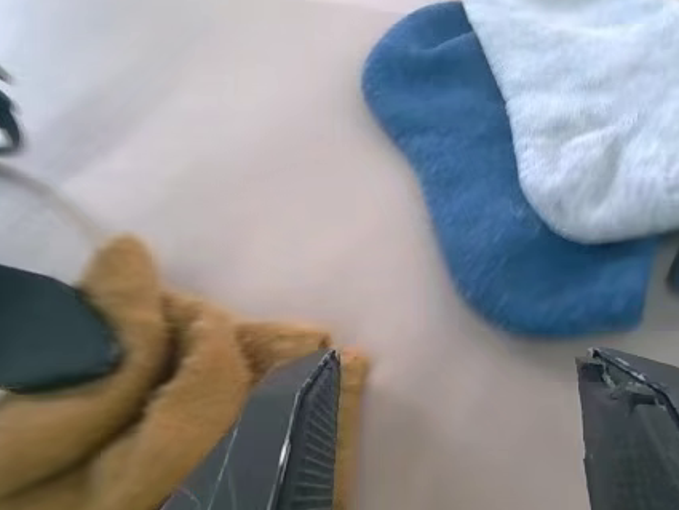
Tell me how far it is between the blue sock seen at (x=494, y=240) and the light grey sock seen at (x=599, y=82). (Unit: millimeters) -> ~74mm.
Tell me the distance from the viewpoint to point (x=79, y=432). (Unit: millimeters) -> ~145mm.
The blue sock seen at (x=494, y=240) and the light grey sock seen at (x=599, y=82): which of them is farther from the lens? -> The light grey sock.
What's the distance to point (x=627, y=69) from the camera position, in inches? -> ~8.2in.
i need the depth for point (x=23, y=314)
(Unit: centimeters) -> ~15.6cm.
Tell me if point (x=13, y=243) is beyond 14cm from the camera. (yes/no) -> Yes.
